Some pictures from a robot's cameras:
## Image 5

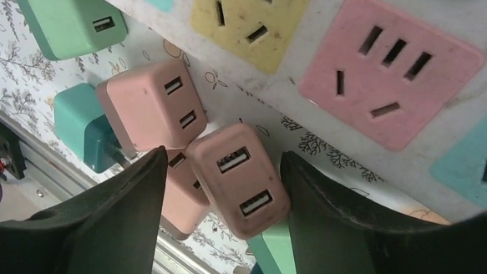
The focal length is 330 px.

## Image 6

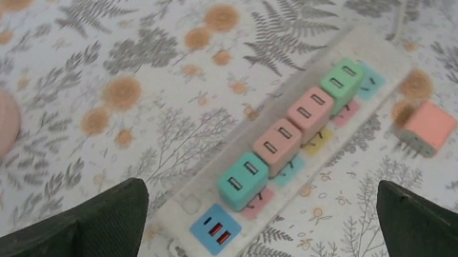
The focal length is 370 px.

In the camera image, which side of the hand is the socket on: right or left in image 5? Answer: Right
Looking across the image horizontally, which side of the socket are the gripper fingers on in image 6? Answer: Left
